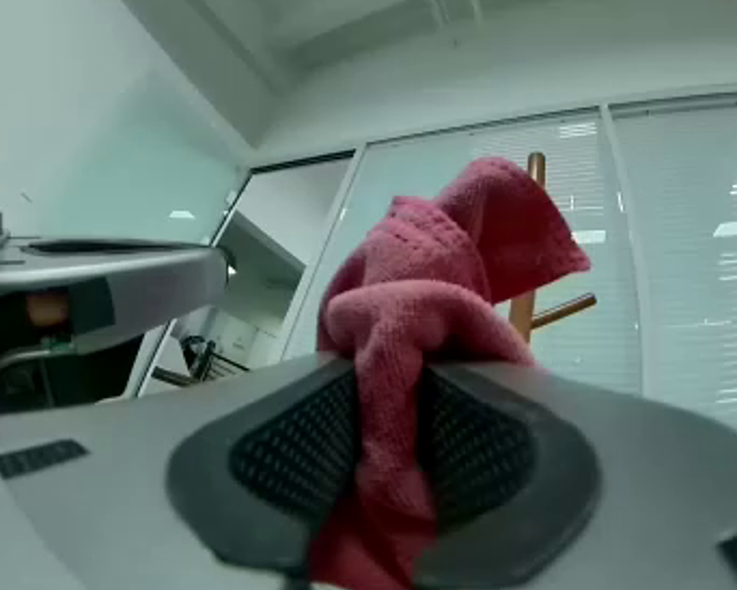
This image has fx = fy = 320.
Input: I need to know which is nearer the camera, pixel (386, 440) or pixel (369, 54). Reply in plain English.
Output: Comparing pixel (386, 440) and pixel (369, 54), the smaller distance from the camera belongs to pixel (386, 440).
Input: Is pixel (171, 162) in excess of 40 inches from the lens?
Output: yep
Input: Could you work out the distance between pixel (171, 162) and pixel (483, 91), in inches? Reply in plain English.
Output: The real-world distance between pixel (171, 162) and pixel (483, 91) is approximately 58.3 inches.
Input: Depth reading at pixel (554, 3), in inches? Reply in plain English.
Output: The scene depth at pixel (554, 3) is 37.2 inches.
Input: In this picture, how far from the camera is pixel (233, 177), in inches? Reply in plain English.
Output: Along the camera's viewing axis, pixel (233, 177) is 65.2 inches out.
